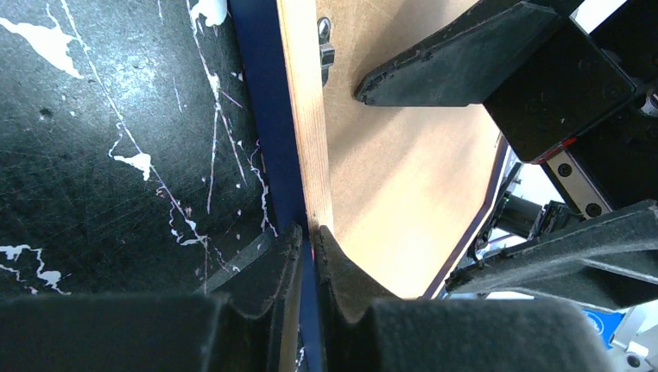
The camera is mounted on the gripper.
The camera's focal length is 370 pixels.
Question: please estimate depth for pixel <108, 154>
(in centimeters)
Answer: 8.9 cm

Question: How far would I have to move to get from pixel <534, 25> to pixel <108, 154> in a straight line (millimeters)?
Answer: 154 mm

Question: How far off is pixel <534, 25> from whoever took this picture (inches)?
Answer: 5.7 in

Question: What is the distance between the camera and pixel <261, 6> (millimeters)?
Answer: 95 mm

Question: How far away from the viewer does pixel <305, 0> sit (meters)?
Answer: 0.098 m

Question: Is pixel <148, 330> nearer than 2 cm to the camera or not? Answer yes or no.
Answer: No

